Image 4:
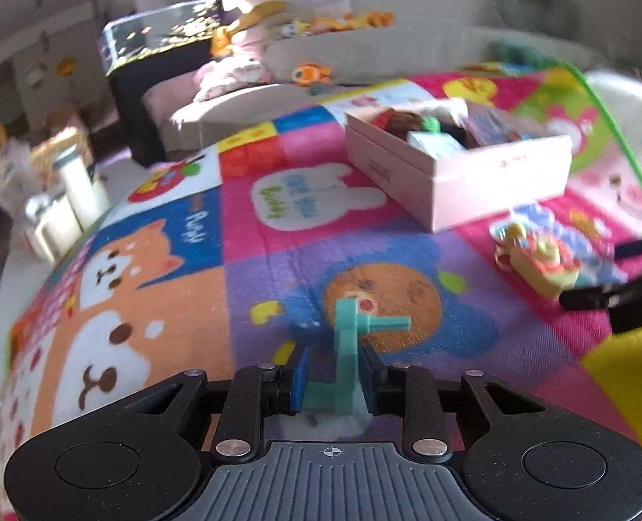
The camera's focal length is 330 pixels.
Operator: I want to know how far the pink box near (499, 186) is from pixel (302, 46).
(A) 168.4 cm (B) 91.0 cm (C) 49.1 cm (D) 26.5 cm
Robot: (A) 168.4 cm
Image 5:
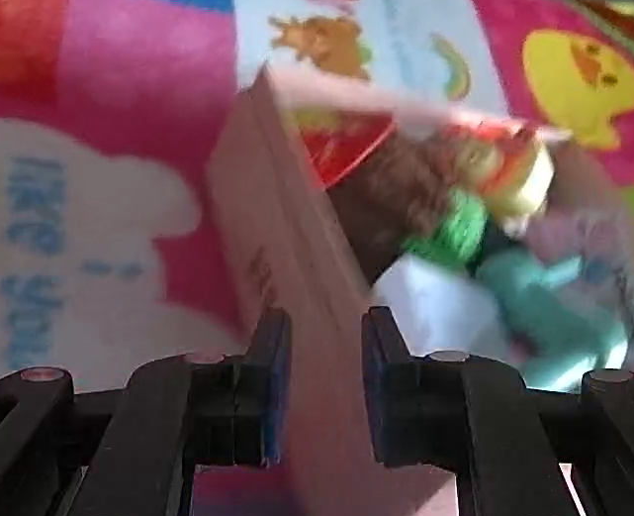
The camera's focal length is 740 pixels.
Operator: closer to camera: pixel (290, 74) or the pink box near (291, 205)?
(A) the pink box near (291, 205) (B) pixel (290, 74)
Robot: (A) the pink box near (291, 205)
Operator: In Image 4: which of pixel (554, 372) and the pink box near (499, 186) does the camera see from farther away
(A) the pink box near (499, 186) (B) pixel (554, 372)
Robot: (A) the pink box near (499, 186)
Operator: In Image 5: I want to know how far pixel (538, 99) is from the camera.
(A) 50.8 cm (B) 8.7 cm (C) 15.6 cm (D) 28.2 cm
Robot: (A) 50.8 cm
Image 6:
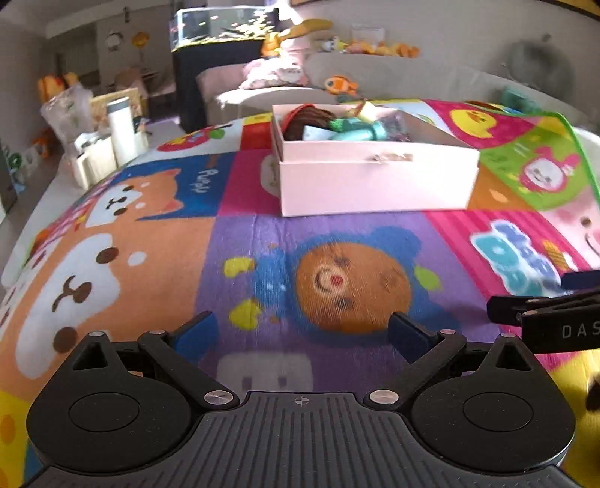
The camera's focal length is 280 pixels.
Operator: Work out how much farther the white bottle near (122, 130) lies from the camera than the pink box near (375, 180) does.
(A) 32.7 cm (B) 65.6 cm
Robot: (A) 32.7 cm
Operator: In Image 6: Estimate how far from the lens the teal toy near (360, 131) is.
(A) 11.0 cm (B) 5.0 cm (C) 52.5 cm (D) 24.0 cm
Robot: (D) 24.0 cm
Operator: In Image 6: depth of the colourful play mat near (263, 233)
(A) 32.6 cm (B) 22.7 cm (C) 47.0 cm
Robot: (B) 22.7 cm
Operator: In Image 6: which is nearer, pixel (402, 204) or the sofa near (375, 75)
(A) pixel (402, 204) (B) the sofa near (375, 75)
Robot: (A) pixel (402, 204)
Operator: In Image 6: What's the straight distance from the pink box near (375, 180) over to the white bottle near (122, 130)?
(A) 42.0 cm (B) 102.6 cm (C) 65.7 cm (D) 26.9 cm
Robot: (C) 65.7 cm
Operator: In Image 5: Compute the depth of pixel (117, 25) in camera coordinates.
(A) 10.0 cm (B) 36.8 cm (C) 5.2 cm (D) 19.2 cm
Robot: (B) 36.8 cm
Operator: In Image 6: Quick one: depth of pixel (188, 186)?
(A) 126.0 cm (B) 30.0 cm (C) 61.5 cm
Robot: (B) 30.0 cm
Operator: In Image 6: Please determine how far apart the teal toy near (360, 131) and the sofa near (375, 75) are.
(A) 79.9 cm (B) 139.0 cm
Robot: (B) 139.0 cm
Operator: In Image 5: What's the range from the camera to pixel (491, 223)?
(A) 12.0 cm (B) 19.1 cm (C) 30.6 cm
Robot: (C) 30.6 cm
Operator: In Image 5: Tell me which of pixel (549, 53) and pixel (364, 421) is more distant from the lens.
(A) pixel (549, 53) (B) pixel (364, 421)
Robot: (A) pixel (549, 53)
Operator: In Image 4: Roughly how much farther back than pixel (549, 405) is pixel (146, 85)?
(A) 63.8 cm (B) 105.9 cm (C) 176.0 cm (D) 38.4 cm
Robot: (C) 176.0 cm
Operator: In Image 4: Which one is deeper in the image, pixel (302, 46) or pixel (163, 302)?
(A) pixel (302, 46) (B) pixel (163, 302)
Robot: (A) pixel (302, 46)
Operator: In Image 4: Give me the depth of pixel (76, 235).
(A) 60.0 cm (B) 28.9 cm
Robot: (A) 60.0 cm
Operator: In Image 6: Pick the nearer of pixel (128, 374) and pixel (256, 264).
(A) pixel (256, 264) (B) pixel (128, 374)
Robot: (B) pixel (128, 374)
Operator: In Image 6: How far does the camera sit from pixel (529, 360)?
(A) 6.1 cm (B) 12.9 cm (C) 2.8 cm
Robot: (A) 6.1 cm
